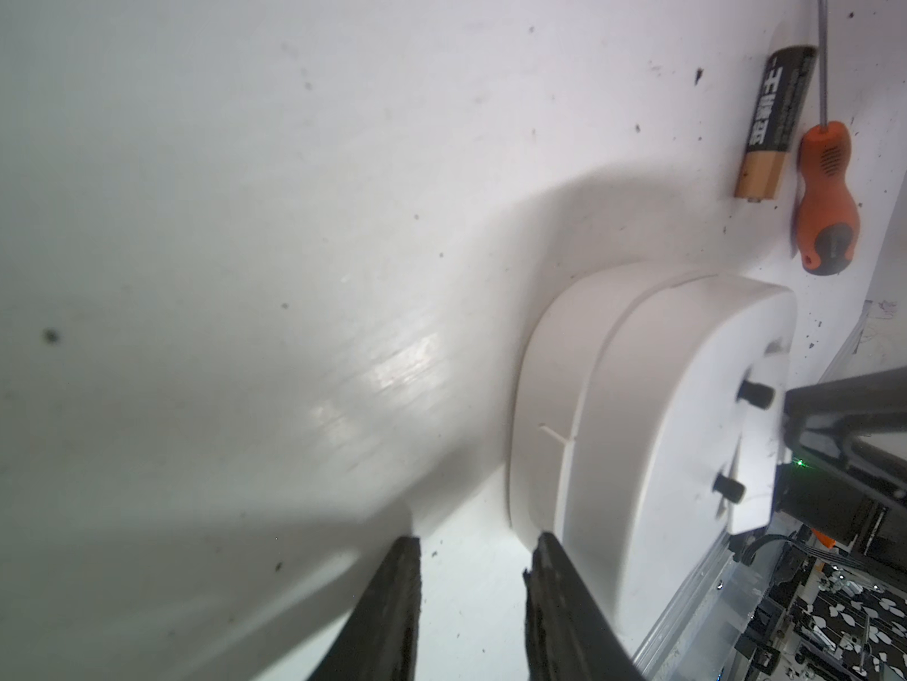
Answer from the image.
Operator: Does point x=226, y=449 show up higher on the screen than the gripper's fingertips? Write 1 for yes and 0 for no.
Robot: 1
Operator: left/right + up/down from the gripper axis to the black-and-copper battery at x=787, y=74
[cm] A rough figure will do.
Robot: right: 11 cm, then up: 10 cm
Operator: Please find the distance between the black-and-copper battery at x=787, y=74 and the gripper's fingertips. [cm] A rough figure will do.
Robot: 18 cm
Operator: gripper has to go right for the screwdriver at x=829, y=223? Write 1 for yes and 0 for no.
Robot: 1
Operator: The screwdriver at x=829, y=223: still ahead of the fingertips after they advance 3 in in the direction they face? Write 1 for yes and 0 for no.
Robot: 1
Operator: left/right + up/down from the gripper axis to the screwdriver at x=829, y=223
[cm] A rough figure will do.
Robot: right: 18 cm, then up: 5 cm
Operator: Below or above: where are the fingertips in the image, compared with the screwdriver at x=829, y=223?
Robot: below
